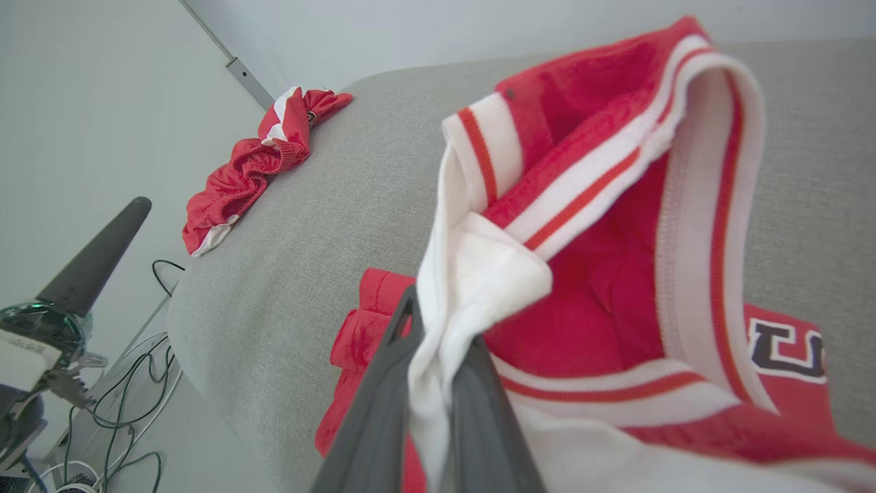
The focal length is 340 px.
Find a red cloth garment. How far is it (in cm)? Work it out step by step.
Pixel: (265, 156)
Endpoints: (185, 244), (326, 91)
Size in the image = sqrt((326 - 185)**2 + (244 - 91)**2) = 208 px
True size ~ 27.6 cm
Distance from the camera = focal length * true size / size in the image = 340 * 27.6 / 208 = 45.1 cm
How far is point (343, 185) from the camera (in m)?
0.347
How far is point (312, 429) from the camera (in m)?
0.232
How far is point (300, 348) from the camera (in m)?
0.267
